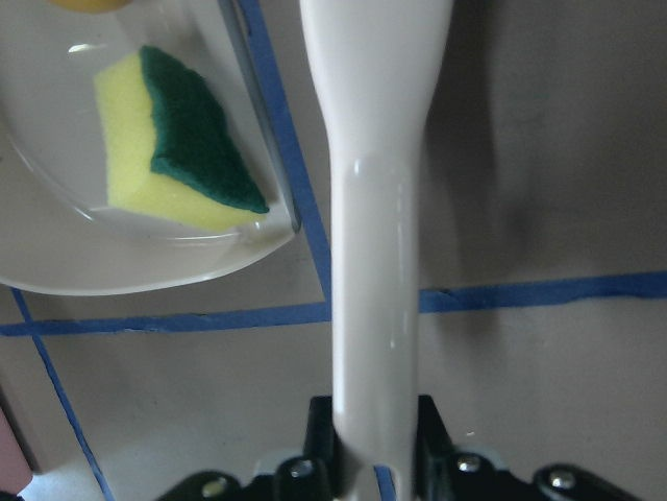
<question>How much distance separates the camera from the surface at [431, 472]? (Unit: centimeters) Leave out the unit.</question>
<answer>12.4</answer>
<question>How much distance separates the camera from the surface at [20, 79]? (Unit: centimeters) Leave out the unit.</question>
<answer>25.1</answer>
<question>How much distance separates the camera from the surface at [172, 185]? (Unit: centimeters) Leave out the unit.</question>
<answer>17.3</answer>
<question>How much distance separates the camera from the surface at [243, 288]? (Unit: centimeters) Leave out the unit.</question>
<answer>23.4</answer>
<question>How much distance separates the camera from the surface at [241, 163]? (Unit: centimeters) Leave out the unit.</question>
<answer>19.9</answer>
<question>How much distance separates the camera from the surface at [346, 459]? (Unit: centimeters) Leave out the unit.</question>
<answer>12.8</answer>
